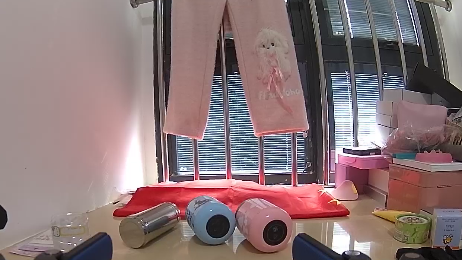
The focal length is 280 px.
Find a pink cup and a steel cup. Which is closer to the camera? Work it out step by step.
Pink cup: at (265, 230), depth ≈ 44.9 cm
Steel cup: at (149, 224), depth ≈ 51.7 cm
Compare the depths: 44.9 < 51.7
Answer: pink cup
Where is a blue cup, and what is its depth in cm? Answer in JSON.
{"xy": [212, 224], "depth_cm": 50.7}
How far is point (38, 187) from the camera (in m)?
0.610
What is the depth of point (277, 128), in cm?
96.3
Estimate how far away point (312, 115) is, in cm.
109.0
